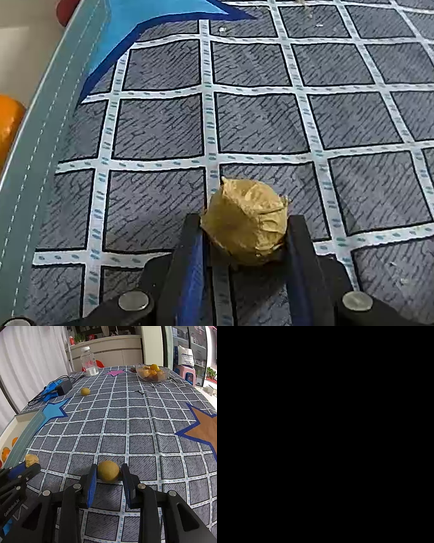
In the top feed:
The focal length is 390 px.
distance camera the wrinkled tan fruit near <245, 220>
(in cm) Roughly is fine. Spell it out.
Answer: Eleven centimetres
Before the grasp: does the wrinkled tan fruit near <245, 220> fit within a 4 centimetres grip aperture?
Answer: Yep
